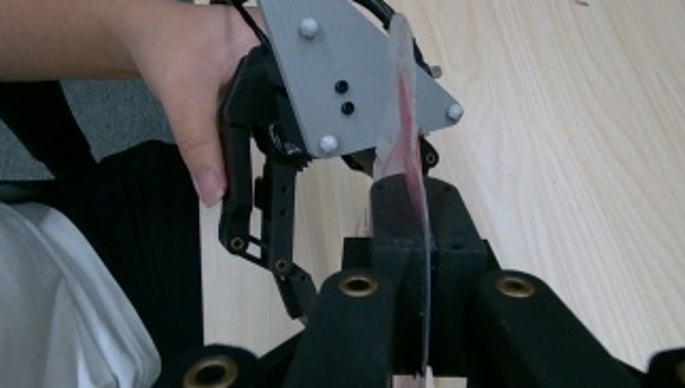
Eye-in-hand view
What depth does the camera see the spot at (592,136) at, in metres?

0.383 metres or so.

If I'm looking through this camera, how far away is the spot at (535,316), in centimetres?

The depth is 6.4 centimetres.

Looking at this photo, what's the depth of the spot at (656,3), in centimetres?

43.5 centimetres or so.

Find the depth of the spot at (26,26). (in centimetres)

Roughly 26.6 centimetres from the viewpoint.

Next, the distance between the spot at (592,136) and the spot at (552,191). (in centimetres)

Around 6.7 centimetres, point to point.

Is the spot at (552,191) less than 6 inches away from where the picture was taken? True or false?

false

